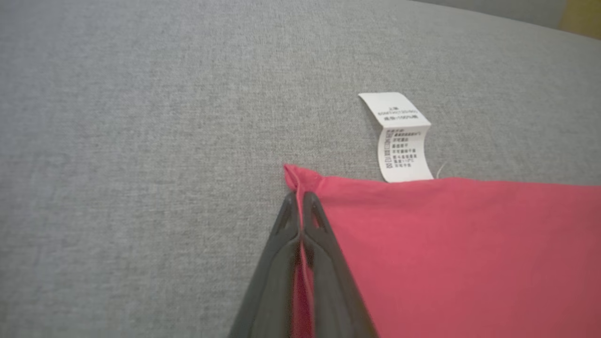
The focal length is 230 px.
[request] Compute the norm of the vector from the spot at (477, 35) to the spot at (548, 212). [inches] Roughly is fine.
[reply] 6
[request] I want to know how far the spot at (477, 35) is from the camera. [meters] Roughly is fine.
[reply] 0.17
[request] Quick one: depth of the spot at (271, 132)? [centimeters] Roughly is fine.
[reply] 11
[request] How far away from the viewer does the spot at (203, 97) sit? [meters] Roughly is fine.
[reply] 0.12
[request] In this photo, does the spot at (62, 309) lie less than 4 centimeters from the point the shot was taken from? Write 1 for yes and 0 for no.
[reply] 0
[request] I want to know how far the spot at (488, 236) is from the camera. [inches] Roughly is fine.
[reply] 4
